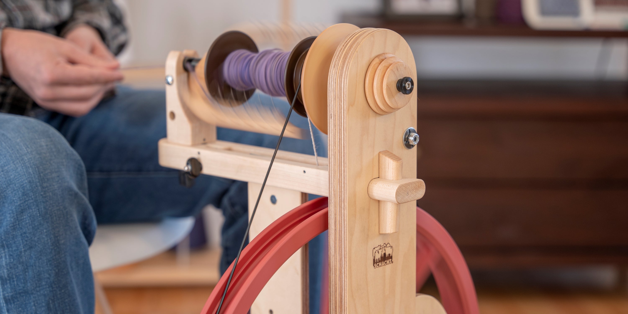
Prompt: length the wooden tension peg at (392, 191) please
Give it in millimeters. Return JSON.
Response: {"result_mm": 74}

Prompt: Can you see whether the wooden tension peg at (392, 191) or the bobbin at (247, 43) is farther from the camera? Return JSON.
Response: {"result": "bobbin"}

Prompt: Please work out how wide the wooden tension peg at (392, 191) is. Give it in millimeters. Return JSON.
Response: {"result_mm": 52}

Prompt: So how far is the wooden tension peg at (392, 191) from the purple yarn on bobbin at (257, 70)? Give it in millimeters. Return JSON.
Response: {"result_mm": 187}

